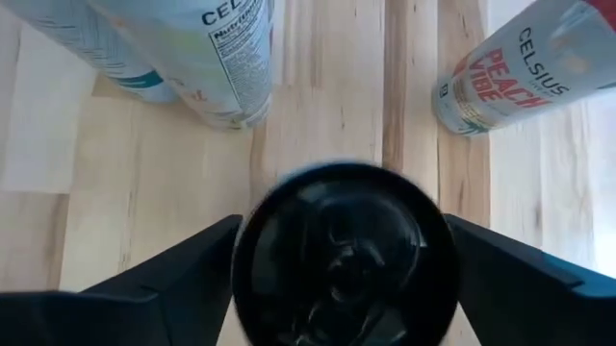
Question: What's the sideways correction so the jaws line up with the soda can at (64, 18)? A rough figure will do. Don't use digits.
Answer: Left by eleven centimetres

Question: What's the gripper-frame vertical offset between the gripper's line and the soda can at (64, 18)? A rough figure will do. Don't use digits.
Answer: Up by seven centimetres

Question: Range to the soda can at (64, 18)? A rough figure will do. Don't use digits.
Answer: Twelve centimetres

